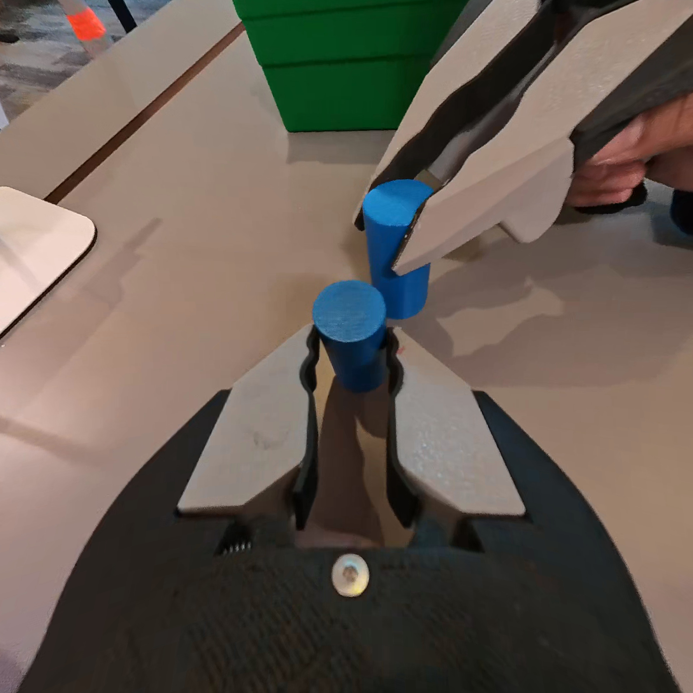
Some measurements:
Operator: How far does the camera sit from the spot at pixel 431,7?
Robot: Estimated at 7.7 inches.
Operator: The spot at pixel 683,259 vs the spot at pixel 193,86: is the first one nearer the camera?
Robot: Yes
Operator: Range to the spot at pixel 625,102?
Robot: Close to 3.3 inches.
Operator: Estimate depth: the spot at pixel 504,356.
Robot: I'd say 6.7 inches.
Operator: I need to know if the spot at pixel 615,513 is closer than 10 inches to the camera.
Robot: Yes
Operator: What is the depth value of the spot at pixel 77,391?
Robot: Approximately 7.8 inches.
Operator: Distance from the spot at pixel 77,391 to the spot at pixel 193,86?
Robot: 13.6 inches
